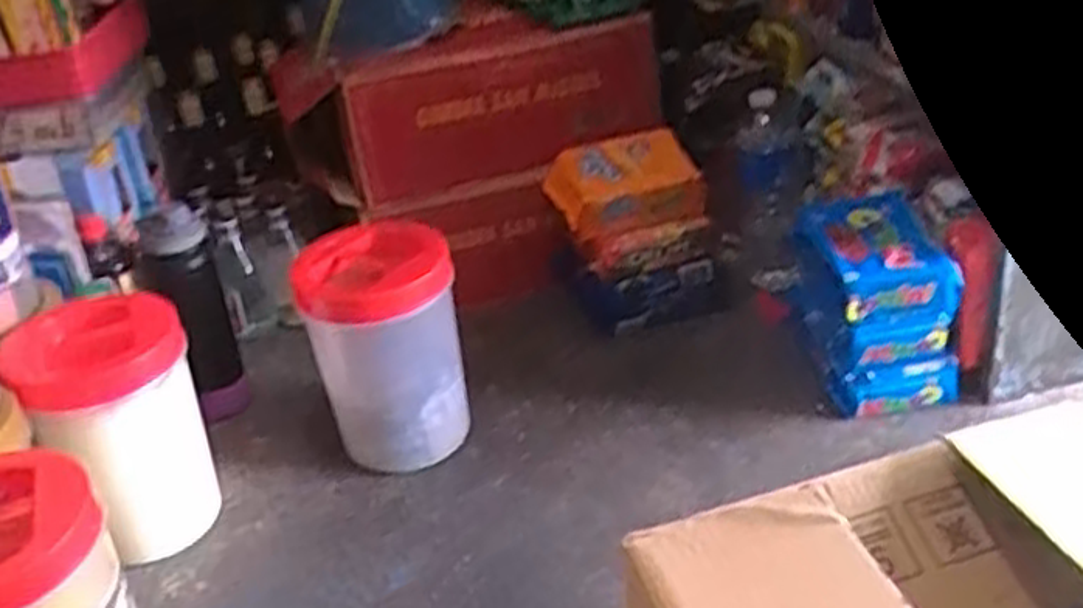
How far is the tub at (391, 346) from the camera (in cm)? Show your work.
Opposite edges: (359, 224), (420, 470)
Real size: about 28.4 cm
Size in the image = sqrt((420 - 359)^2 + (470 - 224)^2) = 253 px
Focal length: about 1030 px
Distance = focal length * real size / size in the image = 1030 * 28.4 / 253 = 115.6 cm
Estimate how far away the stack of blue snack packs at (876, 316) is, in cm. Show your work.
Opposite edges: (876, 194), (876, 415)
Real size: about 24.0 cm
Size in the image = 415 - 194 = 221 px
Distance = focal length * real size / size in the image = 1030 * 24.0 / 221 = 111.9 cm
